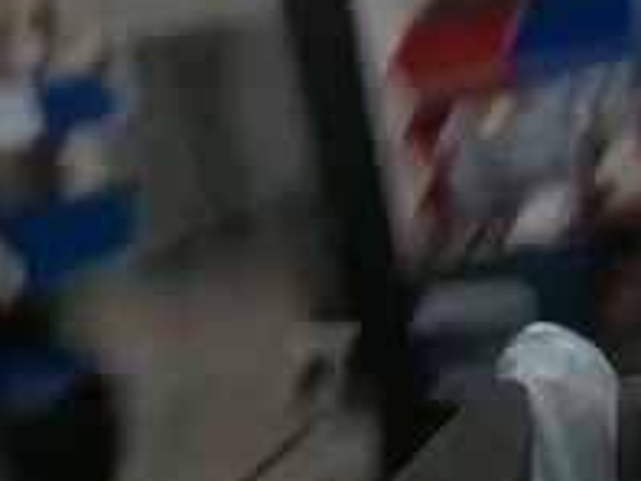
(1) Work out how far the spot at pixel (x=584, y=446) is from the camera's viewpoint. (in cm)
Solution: Estimated at 10.3 cm.
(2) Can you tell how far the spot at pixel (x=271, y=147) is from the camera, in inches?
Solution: Somewhere near 187.8 in.
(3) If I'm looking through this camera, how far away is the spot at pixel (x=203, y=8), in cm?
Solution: The depth is 465.2 cm.
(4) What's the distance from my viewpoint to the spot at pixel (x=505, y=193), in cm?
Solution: 265.5 cm.
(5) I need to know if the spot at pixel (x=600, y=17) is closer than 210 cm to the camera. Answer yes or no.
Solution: no
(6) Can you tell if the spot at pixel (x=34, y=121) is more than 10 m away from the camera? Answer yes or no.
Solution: no
